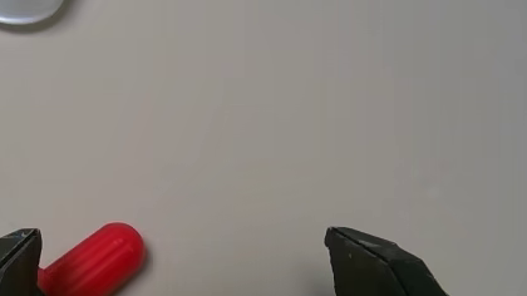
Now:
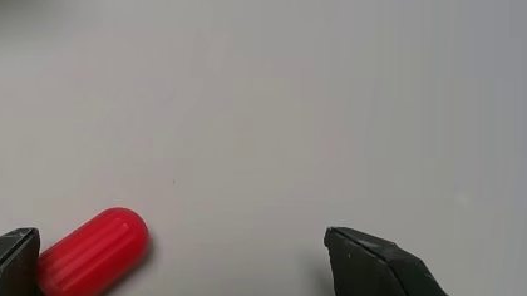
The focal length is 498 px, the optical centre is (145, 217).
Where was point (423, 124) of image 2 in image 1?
[391, 127]
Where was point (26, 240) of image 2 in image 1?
[28, 241]
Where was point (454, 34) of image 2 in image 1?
[421, 41]
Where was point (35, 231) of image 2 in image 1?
[37, 232]
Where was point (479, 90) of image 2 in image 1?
[445, 93]
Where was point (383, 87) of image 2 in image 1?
[352, 93]
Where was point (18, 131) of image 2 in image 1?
[17, 147]
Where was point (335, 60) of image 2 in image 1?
[307, 71]
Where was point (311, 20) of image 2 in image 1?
[284, 35]
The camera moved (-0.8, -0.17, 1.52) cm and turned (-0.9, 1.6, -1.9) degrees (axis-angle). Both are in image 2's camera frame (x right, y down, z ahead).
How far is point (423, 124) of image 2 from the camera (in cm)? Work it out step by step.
Same point in image 1: (391, 127)
Lens distortion: small
Without the rotation = (391, 127) rotated by (0.9, -1.6, 1.9) degrees = (378, 128)
Disparity in x = 378 - 423 = -45 px
Pixels from centre = 378 - 145 = 233 px
Depth = (focal length × move right - pixels from centre × move ahead) / disparity = (498 × (-0.8) - 233 × 1.52) / (-45) = (-398.4 - 354.16) / (-45) = -752.56 / (-45) = 16.7 cm
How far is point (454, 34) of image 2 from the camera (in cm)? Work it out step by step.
Same point in image 1: (421, 41)
Lens distortion: small
Without the rotation = (421, 41) rotated by (0.9, -1.6, 1.9) degrees = (410, 44)
Disparity in x = 410 - 454 = -44 px
Pixels from centre = 410 - 145 = 265 px
Depth = (focal length × move right - pixels from centre × move ahead) / disparity = (498 × (-0.8) - 265 × 1.52) / (-44) = (-398.4 - 402.8) / (-44) = -801.2 / (-44) = 18.2 cm
